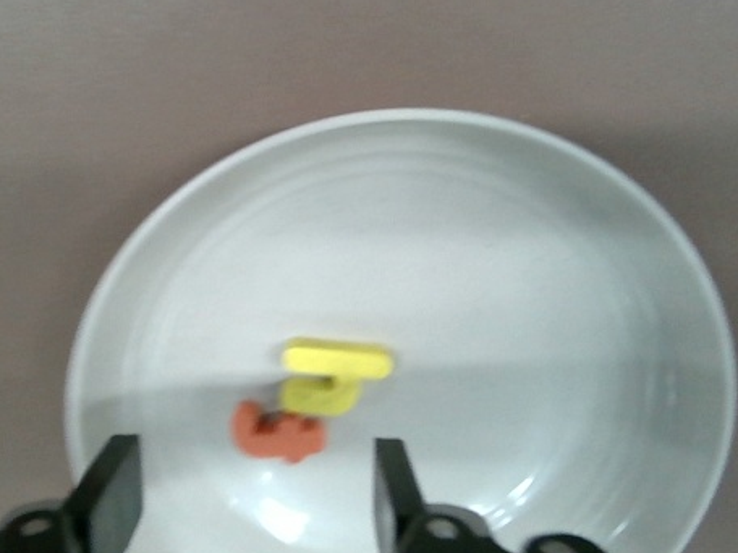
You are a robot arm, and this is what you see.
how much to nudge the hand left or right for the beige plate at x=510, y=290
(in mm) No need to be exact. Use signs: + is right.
+76
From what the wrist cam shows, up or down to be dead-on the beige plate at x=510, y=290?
up
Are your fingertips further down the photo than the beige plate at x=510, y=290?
yes
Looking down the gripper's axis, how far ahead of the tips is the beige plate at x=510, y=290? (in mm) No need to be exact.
35
